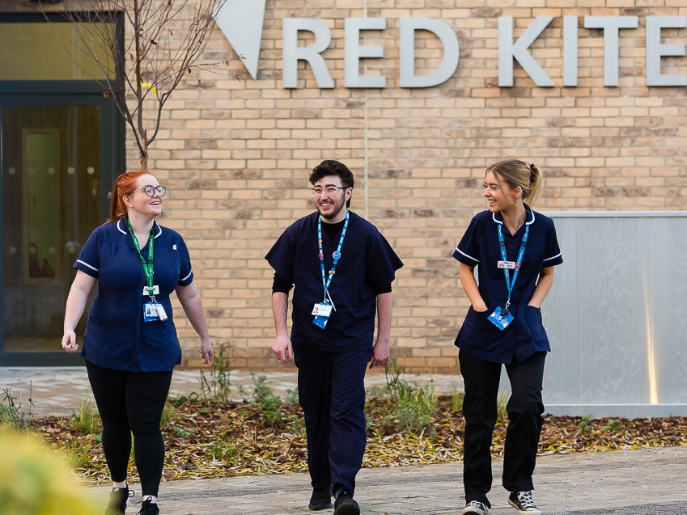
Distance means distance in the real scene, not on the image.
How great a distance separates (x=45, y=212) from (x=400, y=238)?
3.65 m

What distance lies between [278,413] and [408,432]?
991mm

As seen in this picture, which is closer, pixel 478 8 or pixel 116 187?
pixel 116 187

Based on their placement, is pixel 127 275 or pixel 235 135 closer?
pixel 127 275

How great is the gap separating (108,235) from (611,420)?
6770 mm

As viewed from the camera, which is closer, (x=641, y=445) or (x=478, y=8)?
(x=641, y=445)

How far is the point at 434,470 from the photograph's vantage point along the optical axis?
1464 cm

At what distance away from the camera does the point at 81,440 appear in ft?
50.2

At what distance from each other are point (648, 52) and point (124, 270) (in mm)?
12395

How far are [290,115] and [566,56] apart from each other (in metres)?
2.72

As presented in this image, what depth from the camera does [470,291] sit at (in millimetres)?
11802

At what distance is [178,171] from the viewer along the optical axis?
22.9 meters

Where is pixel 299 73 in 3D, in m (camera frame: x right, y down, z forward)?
(-0.42, -1.78, 22.89)

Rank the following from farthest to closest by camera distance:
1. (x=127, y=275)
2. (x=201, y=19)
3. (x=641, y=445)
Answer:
(x=201, y=19) > (x=641, y=445) > (x=127, y=275)

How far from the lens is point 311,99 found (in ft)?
75.1

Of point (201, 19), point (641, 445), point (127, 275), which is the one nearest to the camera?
point (127, 275)

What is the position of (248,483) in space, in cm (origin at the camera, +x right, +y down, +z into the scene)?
(-56, 132, 1380)

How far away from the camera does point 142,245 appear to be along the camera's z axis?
1145 cm

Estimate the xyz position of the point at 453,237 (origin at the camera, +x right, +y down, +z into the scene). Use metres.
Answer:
(1.07, -0.20, 23.06)

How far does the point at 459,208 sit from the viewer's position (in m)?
23.0

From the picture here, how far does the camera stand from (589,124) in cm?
2299

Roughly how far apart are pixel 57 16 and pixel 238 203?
261 cm

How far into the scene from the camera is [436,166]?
75.5ft
